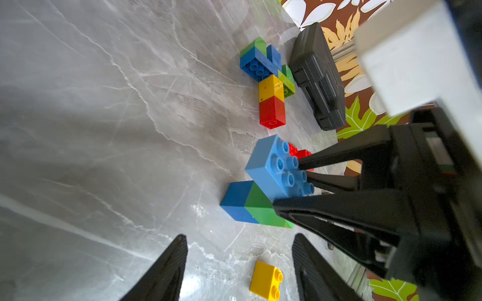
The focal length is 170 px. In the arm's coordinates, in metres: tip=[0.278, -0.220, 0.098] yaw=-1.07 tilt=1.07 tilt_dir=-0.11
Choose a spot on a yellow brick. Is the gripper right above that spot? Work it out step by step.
Yellow brick: pixel (266, 275)
Spot straight below the gripper: (170, 232)
Error right in the image ≈ 0.118 m
Error up in the image ≈ -0.051 m
Image right, in the arm's axes = (cos(yaw), sin(yaw)) = (cos(-1.07), sin(-1.07)) = (0.480, -0.877)
Image up, in the arm's axes = (-sin(yaw), cos(yaw)) = (0.877, 0.480)
Move = error right * image right + error up * image up = 0.118 * (0.480, -0.877) + (-0.051) * (0.877, 0.480) = (0.012, -0.128) m
New position = tip + move = (0.278, -0.220) + (0.012, -0.128) = (0.290, -0.348) m
Length of the move = sqrt(0.012^2 + (-0.128)^2) = 0.129 m
Lined up (within 0.02 m)? 0.129 >= 0.02, so no
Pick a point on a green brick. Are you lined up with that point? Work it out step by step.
Green brick: pixel (258, 205)
Spot straight below the gripper: (170, 232)
Error right in the image ≈ 0.055 m
Error up in the image ≈ 0.022 m
Image right, in the arm's axes = (cos(yaw), sin(yaw)) = (cos(-1.07), sin(-1.07)) = (0.480, -0.877)
Image up, in the arm's axes = (-sin(yaw), cos(yaw)) = (0.877, 0.480)
Move = error right * image right + error up * image up = 0.055 * (0.480, -0.877) + 0.022 * (0.877, 0.480) = (0.046, -0.038) m
New position = tip + move = (0.278, -0.220) + (0.046, -0.038) = (0.324, -0.258) m
Length of the move = sqrt(0.046^2 + (-0.038)^2) = 0.060 m
Lined up (within 0.02 m)? 0.060 >= 0.02, so no
